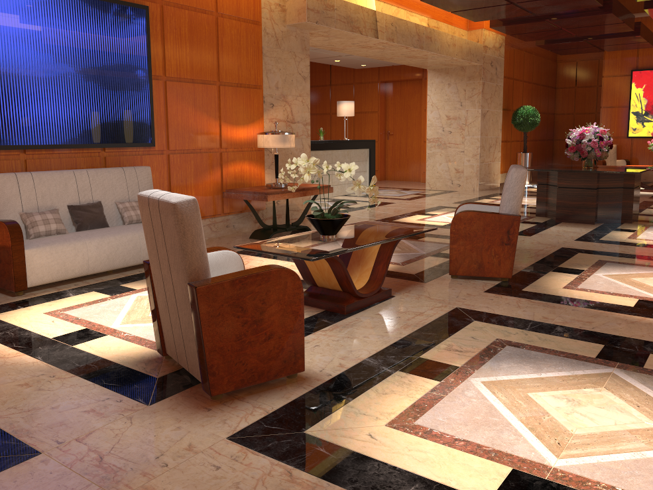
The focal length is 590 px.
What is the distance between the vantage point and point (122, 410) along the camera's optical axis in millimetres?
2705

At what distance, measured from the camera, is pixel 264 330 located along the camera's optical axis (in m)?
2.84

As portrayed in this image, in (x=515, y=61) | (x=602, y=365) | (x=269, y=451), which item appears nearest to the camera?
(x=269, y=451)

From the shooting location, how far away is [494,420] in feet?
8.51

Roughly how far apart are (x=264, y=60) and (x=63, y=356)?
5293mm

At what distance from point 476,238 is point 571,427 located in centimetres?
257

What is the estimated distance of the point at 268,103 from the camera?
777 centimetres

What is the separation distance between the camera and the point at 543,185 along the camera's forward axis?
28.8 ft

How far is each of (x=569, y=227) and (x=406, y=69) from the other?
27.9 feet

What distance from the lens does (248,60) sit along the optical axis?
732 cm

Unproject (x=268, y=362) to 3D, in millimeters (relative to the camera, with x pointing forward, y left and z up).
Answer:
(2880, 283, -569)

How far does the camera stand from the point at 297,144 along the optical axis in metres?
8.36

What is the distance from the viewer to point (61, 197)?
523 cm

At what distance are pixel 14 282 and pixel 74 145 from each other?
5.15 ft

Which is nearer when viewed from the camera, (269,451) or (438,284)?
(269,451)

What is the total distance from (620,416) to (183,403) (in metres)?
1.96

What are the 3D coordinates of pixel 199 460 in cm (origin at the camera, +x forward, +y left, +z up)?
(229, 49, -82)

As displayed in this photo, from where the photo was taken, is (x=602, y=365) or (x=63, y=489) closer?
(x=63, y=489)

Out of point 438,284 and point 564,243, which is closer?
point 438,284

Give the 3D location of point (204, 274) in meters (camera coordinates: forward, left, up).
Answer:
(2.72, 0.56, -0.14)

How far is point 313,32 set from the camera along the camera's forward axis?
27.9ft

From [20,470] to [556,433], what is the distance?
2.11 meters

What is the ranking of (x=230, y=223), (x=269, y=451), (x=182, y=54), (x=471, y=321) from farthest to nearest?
(x=230, y=223)
(x=182, y=54)
(x=471, y=321)
(x=269, y=451)
